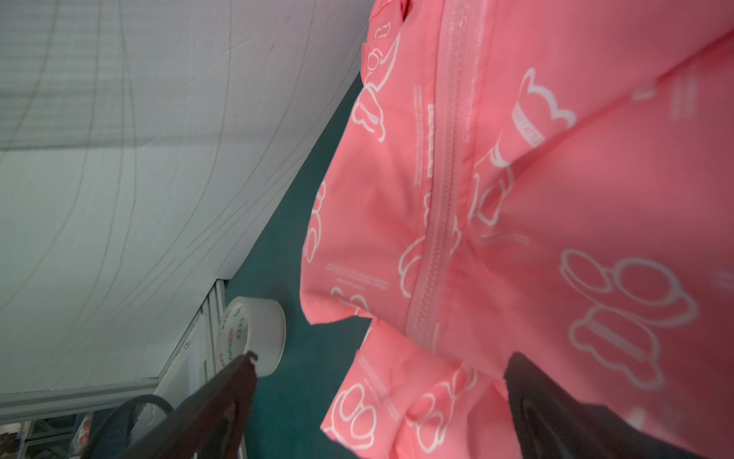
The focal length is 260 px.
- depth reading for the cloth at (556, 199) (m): 0.118
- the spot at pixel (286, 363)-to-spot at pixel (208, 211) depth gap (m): 0.094
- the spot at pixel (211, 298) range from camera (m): 0.512
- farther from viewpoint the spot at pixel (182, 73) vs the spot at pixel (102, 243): spot at pixel (102, 243)
